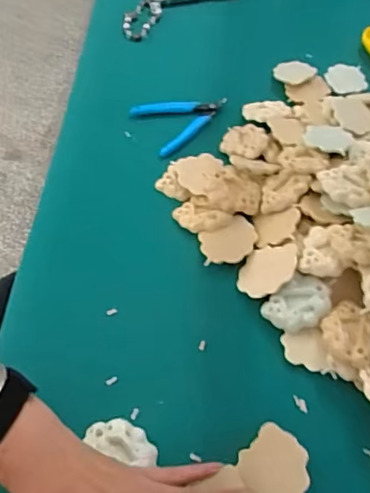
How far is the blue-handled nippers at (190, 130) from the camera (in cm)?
66.8
